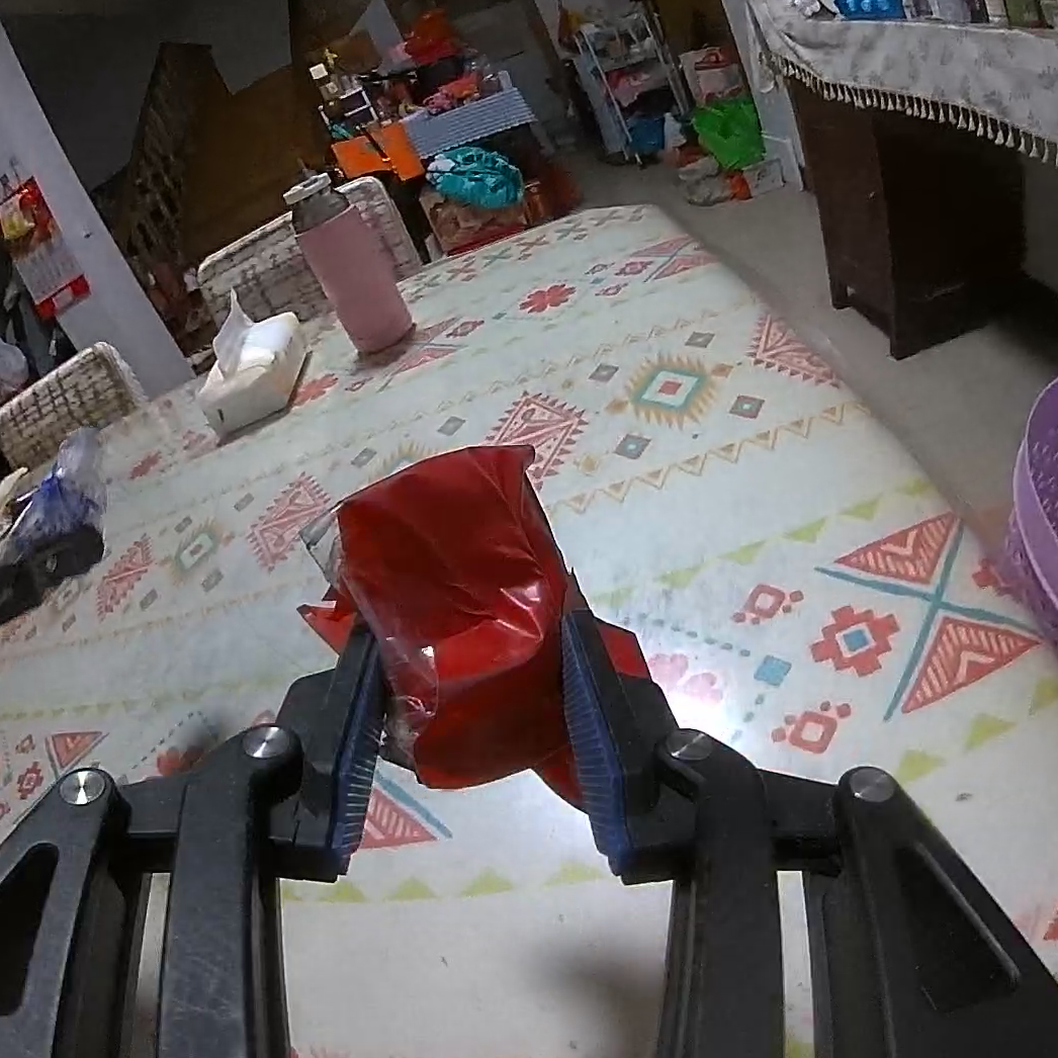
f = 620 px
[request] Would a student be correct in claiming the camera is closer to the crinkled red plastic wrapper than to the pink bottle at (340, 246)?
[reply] yes
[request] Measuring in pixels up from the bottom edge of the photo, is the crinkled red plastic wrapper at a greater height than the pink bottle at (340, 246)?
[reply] no
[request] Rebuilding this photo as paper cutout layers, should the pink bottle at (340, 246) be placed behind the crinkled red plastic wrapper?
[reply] yes
